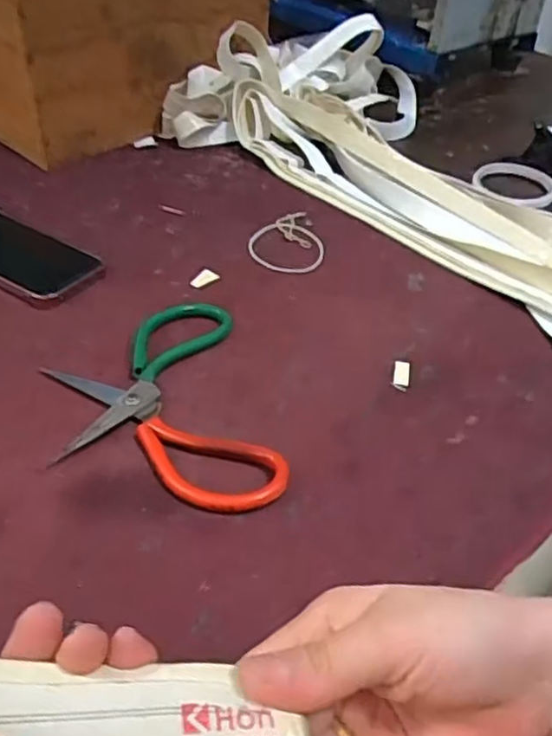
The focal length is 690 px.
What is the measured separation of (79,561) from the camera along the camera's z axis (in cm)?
38.1

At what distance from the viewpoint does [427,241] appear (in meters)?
0.66

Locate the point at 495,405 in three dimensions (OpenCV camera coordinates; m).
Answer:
(0.159, 0.027, 0.501)

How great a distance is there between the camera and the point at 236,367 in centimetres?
51.4

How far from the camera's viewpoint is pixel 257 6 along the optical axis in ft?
2.68

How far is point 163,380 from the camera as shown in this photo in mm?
487

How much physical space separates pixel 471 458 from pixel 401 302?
0.576ft

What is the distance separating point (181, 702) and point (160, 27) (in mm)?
699

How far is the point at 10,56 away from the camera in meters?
0.67

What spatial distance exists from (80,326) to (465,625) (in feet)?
1.25

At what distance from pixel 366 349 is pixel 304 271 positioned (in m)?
0.12

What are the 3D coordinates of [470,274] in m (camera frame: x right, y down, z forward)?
(0.176, -0.084, 0.630)

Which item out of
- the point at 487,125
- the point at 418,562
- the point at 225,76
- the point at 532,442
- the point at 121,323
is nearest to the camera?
the point at 418,562

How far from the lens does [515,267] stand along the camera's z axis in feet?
2.02

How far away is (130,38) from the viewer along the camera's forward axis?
72.0cm

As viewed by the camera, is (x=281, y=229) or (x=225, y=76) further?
(x=225, y=76)

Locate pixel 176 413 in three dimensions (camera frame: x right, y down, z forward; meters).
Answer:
(-0.068, 0.031, 0.470)

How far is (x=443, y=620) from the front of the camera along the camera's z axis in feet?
0.81

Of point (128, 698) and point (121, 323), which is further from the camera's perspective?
point (121, 323)

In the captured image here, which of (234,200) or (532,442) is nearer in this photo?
(532,442)

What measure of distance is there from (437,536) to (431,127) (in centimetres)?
63.8

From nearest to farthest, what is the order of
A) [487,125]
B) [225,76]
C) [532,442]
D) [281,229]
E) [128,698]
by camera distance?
[128,698], [532,442], [281,229], [225,76], [487,125]

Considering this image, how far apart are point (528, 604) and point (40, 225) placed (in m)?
0.54
